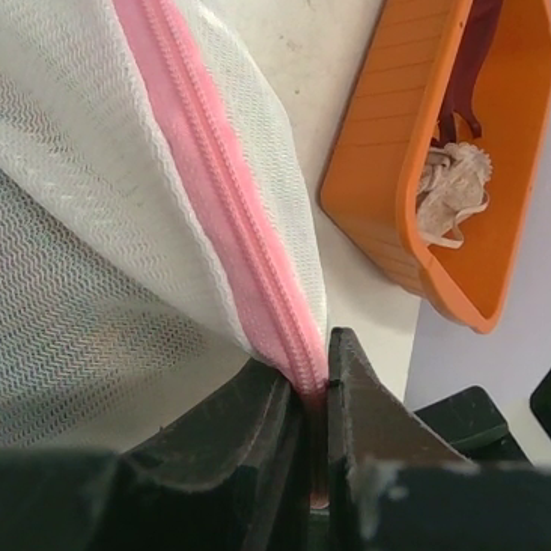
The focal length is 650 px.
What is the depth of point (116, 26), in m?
0.11
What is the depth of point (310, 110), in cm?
54.8
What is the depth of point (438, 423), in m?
0.26
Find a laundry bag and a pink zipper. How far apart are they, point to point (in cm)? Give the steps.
Laundry bag: at (14, 252), depth ~ 12.0 cm
Pink zipper: at (187, 104), depth ~ 10.4 cm
Offset in the image plane ~ 4.3 cm
Depth offset = 12.0 - 10.4 = 1.6 cm
Distance = sqrt(offset in the image plane**2 + depth offset**2) = sqrt(4.3**2 + 1.6**2) = 4.6 cm
